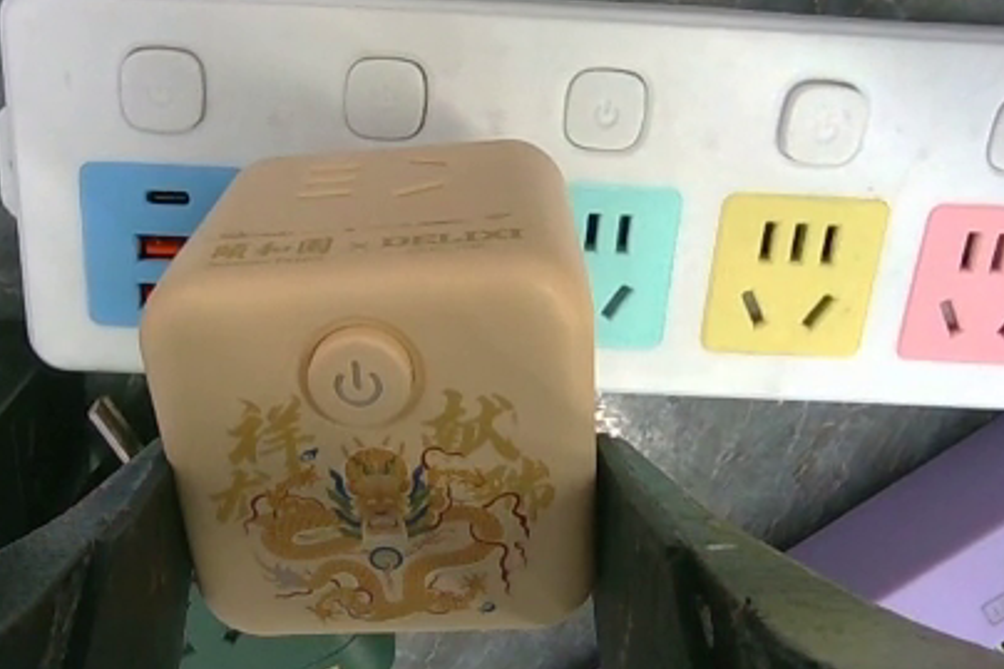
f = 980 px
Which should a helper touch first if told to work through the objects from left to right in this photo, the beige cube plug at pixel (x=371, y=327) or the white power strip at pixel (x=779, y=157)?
the beige cube plug

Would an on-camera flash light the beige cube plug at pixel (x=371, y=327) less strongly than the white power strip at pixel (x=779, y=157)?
no

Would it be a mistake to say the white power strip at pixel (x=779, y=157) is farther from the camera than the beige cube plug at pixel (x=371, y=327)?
no

